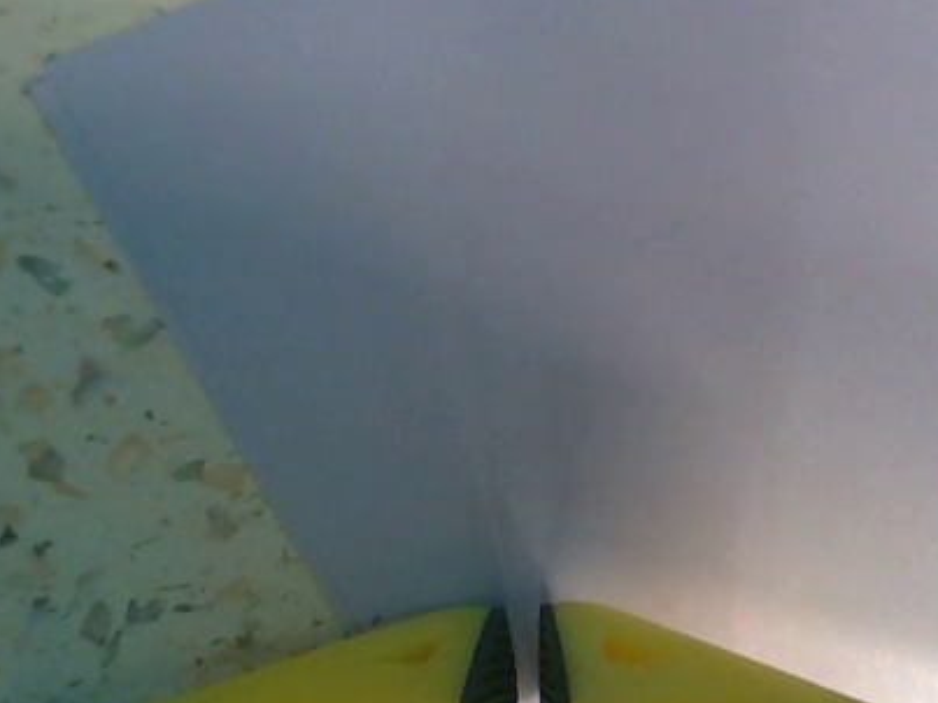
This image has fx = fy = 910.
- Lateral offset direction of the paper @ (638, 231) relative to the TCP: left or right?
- Should be right.
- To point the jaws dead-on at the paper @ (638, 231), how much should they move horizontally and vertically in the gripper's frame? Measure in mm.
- You'd move 12 mm right and 39 mm up.
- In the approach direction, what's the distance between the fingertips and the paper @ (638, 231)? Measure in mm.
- 17 mm along the approach axis.
